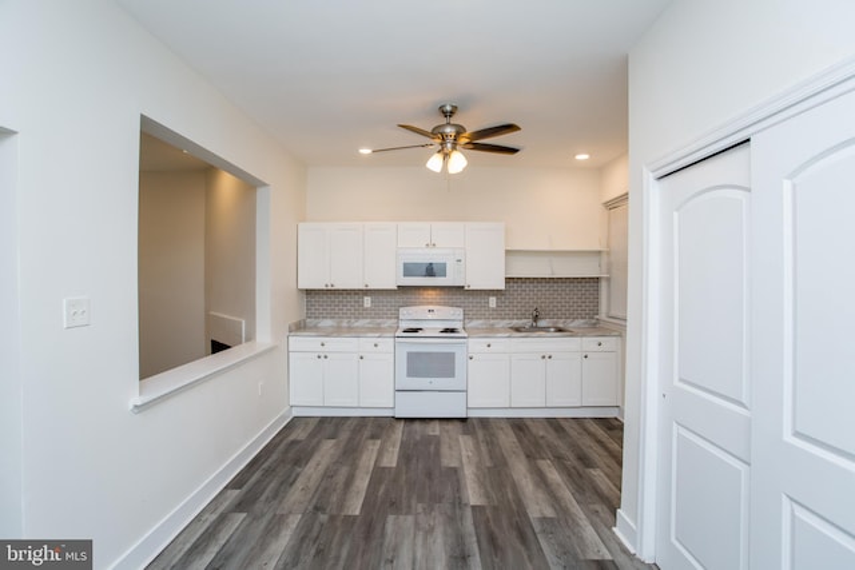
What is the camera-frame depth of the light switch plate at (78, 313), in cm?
152.4
